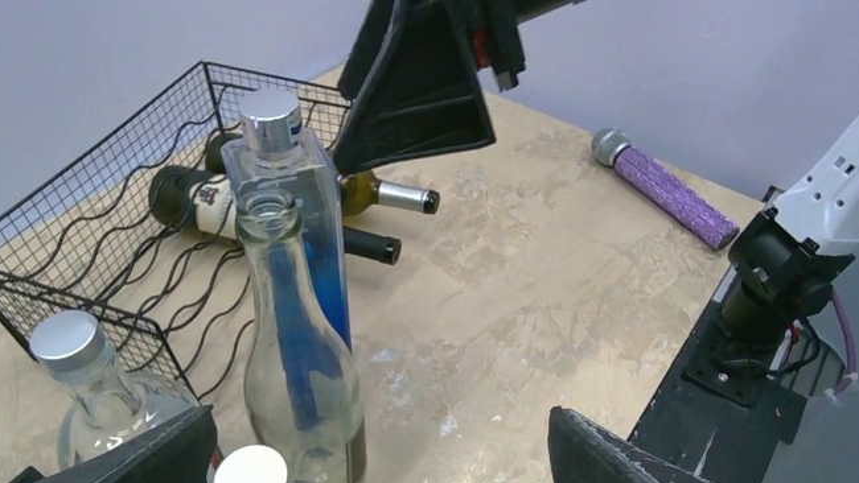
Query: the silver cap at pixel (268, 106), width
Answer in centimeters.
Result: 3.0 centimetres
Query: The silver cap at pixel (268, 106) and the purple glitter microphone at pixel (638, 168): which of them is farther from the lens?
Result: The purple glitter microphone is further.
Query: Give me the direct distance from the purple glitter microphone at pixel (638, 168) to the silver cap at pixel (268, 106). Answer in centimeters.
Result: They're about 60.2 centimetres apart.
